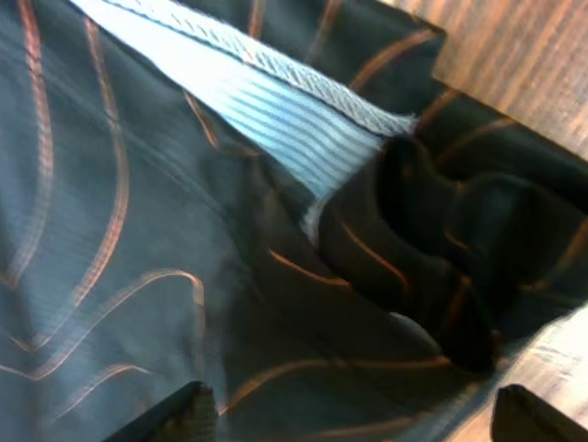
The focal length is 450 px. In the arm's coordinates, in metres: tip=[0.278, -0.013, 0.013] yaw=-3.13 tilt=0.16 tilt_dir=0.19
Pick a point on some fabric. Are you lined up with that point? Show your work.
Fabric: pixel (127, 275)
Going straight down, the gripper lands at: (362, 361)
Gap right in the image ≈ -0.065 m
Gap up in the image ≈ 0.014 m
Image right, in the arm's axes = (cos(yaw), sin(yaw)) = (cos(-3.13), sin(-3.13)) = (-1.000, -0.012)
Image up, in the arm's axes = (-sin(yaw), cos(yaw)) = (0.012, -1.000)
Move = gap right · image right + gap up · image up = -0.065 · (-1.000, -0.012) + 0.014 · (0.012, -1.000) = (0.065, -0.013) m
New position = tip + move = (0.278, -0.013) + (0.065, -0.013) = (0.343, -0.026) m
Distance to move = √(0.065² + (-0.013)²) = 0.066 m
Lined up (within 0.02 m)? 0.066 ≥ 0.02, so no
